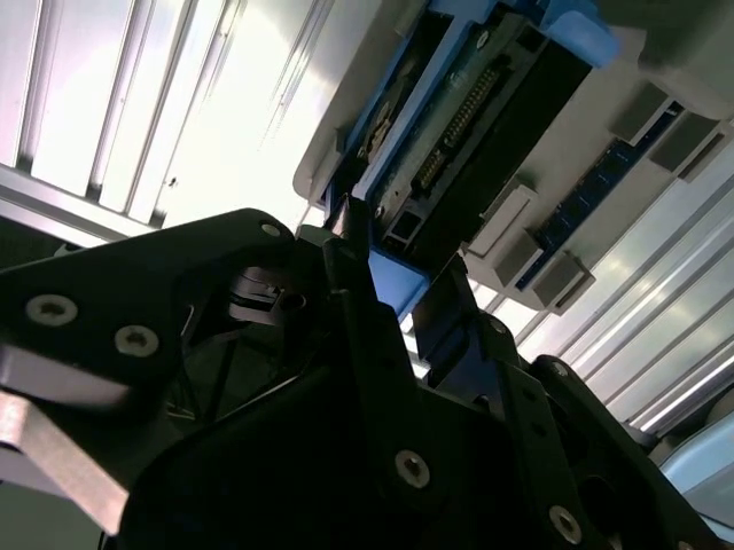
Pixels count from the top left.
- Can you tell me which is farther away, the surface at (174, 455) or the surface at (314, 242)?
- the surface at (314, 242)
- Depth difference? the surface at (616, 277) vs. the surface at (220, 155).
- 2.3 inches
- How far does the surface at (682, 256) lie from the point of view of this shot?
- 12.8 inches
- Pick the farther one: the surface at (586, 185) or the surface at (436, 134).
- the surface at (586, 185)
